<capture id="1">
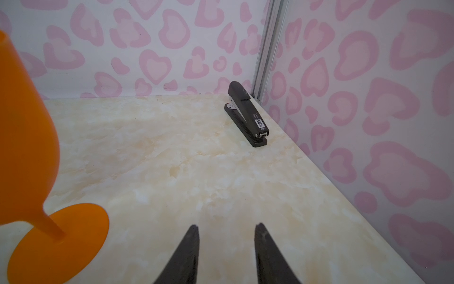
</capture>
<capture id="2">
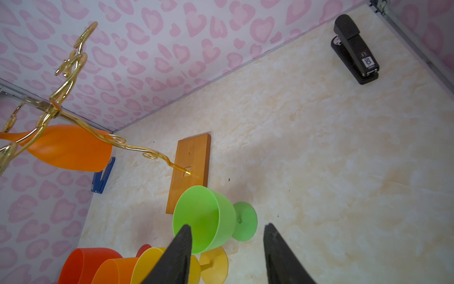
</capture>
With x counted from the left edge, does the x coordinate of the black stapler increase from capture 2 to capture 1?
no

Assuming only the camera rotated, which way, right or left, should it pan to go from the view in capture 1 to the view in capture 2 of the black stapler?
left

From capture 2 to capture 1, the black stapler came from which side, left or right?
right

